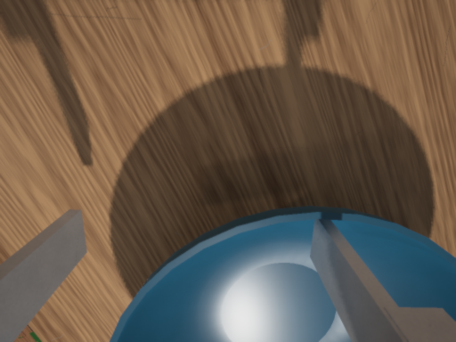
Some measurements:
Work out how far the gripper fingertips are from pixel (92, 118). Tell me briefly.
Around 82 millimeters, I'd say.
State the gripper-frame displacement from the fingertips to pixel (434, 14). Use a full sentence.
Go 115 millimeters to the right, 98 millimeters up and 39 millimeters forward.
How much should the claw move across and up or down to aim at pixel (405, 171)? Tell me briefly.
Roughly 115 millimeters to the right and 18 millimeters up.
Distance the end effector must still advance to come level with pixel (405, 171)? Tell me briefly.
38 millimeters in the pointing direction.
